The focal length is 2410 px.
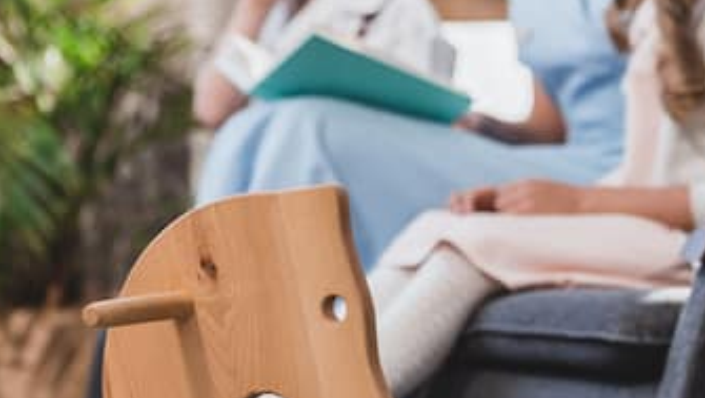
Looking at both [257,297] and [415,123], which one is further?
[415,123]

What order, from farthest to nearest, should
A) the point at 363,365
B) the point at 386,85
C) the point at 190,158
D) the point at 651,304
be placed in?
1. the point at 190,158
2. the point at 386,85
3. the point at 651,304
4. the point at 363,365

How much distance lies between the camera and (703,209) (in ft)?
7.44

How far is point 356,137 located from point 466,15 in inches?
54.1

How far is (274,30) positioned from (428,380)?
88 centimetres

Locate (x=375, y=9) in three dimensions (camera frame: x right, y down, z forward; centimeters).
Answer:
(3, -23, 295)

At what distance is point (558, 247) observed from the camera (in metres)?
2.23

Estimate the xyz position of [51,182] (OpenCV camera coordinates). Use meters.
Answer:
(-0.45, -0.02, 3.56)

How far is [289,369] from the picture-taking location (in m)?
1.43

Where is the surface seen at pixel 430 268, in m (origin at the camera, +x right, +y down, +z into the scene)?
(0.07, 0.06, 2.23)

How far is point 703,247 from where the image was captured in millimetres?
1863

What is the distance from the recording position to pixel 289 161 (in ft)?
8.29

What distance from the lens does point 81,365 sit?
11.7 ft

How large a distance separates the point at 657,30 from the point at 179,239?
984mm

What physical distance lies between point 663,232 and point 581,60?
513mm

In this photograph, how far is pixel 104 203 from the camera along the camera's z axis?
3.93 meters

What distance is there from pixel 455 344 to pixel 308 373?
2.72ft

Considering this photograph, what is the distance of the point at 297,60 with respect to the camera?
2.52 m

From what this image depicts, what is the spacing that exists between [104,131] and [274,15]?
1.96 ft

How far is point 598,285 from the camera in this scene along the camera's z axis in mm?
2205

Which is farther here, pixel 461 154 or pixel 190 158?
pixel 190 158

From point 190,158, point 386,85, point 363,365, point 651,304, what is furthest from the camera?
point 190,158

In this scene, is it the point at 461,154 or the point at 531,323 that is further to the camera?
the point at 461,154
